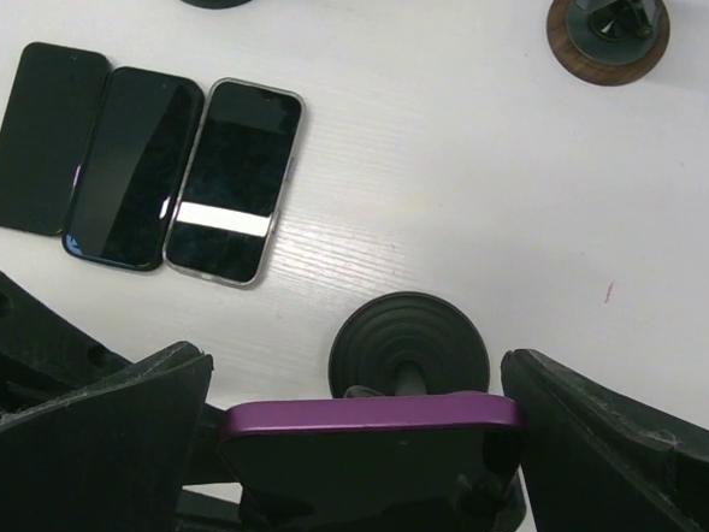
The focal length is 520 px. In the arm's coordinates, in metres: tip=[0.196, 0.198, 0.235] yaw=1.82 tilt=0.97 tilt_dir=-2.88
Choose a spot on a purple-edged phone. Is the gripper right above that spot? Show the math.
Purple-edged phone: at (364, 472)
Where the gripper would land: (364, 342)
Gap right in the picture ≈ 0.003 m
Gap up in the picture ≈ -0.028 m
Picture right, in the arm's axes = (cos(yaw), sin(yaw)) = (cos(1.82), sin(1.82)) = (-0.247, 0.969)
Picture up, in the arm's axes = (-sin(yaw), cos(yaw)) = (-0.969, -0.247)
Move = gap right * picture right + gap up * picture up = 0.003 * (-0.247, 0.969) + (-0.028) * (-0.969, -0.247) = (0.026, 0.010) m
New position = tip + move = (0.196, 0.198) + (0.026, 0.010) = (0.222, 0.208) m
Distance to move = sqrt(0.026^2 + 0.010^2) = 0.028 m
Lined up (within 0.02 m)? 0.028 >= 0.02, so no
